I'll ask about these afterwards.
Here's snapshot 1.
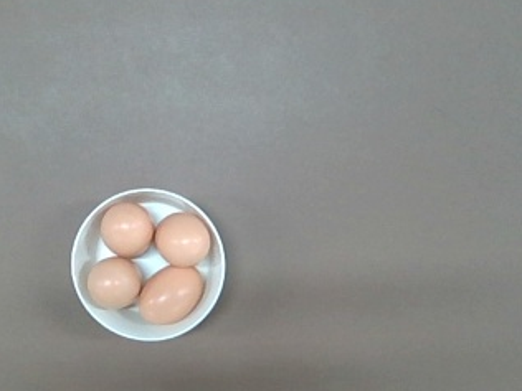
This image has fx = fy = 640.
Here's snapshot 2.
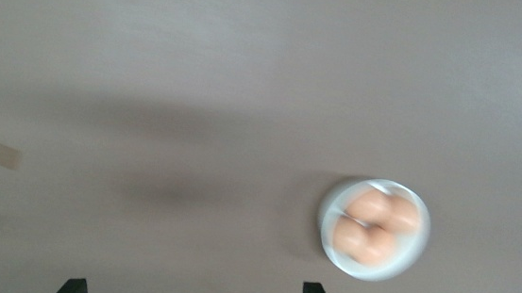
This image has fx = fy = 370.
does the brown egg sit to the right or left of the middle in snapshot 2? right
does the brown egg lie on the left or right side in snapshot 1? left
